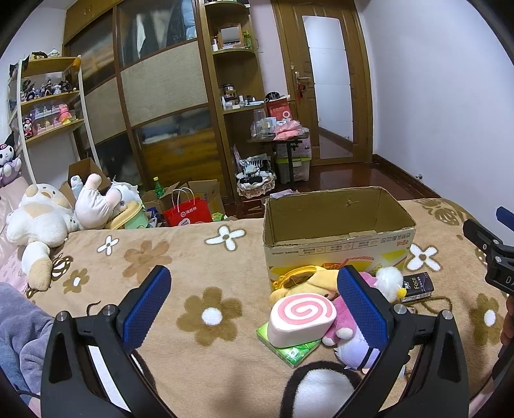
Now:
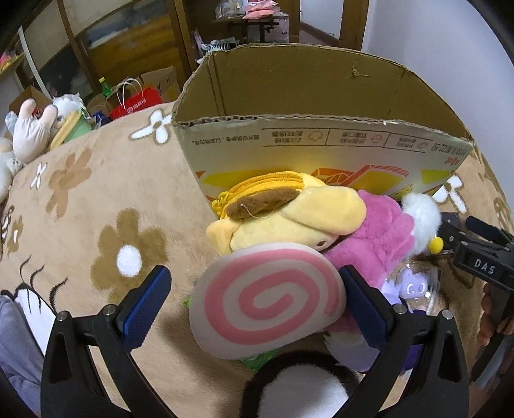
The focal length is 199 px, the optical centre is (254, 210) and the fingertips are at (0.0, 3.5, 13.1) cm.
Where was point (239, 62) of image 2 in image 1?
[283, 205]
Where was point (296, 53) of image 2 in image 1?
[314, 197]
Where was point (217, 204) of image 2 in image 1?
[276, 283]
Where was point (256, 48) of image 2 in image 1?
[292, 196]
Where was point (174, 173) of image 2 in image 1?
[243, 269]
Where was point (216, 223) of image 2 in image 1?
[276, 291]
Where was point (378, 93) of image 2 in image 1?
[366, 210]
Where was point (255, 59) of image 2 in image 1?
[291, 203]
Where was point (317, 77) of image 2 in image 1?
[327, 209]
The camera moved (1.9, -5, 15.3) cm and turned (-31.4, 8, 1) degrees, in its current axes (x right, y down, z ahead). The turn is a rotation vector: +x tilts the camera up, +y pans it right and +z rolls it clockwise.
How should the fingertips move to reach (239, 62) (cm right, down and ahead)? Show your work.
Same point in image 1: (283, 205)
Lens distortion: too large to triangulate
Depth by eye ≈ 16.8 cm
Right of the camera ≈ -1.6 cm
Down from the camera ≈ -15.7 cm
From the fingertips = (right, down, depth) - fingertips = (-1.6, -15.7, 16.8) - (0.0, 3.5, 13.1) = (-1.6, -19.2, 3.7) cm
Between the fingers? no
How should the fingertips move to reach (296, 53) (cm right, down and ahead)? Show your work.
Same point in image 1: (314, 197)
Lens distortion: too large to triangulate
Depth by eye ≈ 15.8 cm
Right of the camera ≈ 4.5 cm
Down from the camera ≈ -16.6 cm
From the fingertips = (right, down, depth) - fingertips = (4.5, -16.6, 15.8) - (0.0, 3.5, 13.1) = (4.5, -20.1, 2.7) cm
Between the fingers? no
